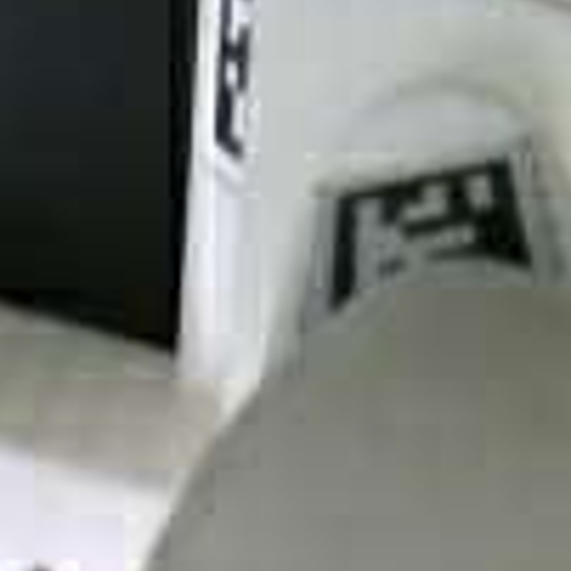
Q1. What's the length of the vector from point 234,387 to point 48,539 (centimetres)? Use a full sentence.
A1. From point 234,387 to point 48,539 it is 6.3 centimeters.

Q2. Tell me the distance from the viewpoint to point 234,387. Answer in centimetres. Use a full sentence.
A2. The distance from the camera to point 234,387 is 12.6 centimeters.

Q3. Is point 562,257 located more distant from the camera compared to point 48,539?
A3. no

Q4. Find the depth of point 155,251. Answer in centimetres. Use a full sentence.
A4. The range from the camera to point 155,251 is 19.2 centimeters.

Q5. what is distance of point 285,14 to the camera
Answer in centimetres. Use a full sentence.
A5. The depth at point 285,14 is 11.3 centimeters.

